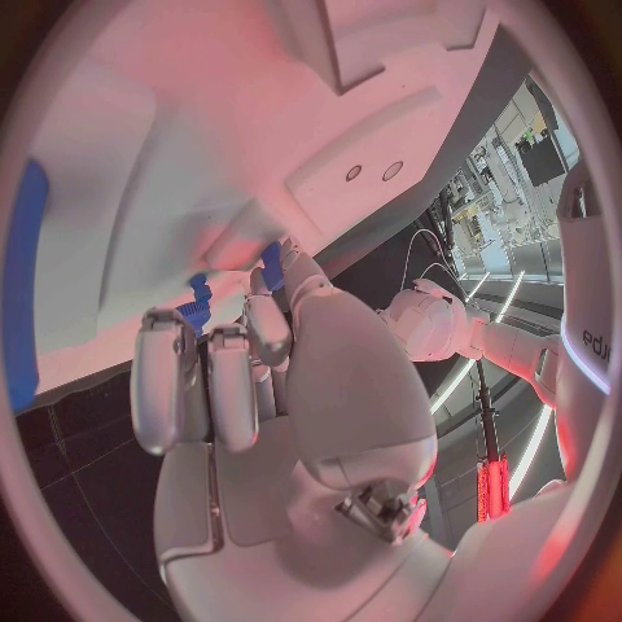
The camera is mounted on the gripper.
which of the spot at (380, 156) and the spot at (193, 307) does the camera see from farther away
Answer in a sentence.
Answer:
Between the spot at (380, 156) and the spot at (193, 307), the one lying at greater depth is the spot at (193, 307).
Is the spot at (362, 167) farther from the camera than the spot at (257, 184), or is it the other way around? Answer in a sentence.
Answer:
In this photo, of the spot at (362, 167) and the spot at (257, 184), the more distant one is the spot at (362, 167).
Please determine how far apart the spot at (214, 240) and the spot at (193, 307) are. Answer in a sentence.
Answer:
The vector from the spot at (214, 240) to the spot at (193, 307) has a length of 7 cm.
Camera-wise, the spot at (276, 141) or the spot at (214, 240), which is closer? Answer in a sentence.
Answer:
In the depth comparison of the spot at (276, 141) and the spot at (214, 240), the closer one is the spot at (276, 141).
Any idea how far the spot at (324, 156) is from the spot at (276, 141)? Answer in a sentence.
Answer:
Taking depth into account, the spot at (324, 156) and the spot at (276, 141) are 3 cm apart.
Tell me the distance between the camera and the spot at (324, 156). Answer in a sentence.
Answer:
Seen from the camera, the spot at (324, 156) lies at a depth of 9 cm.
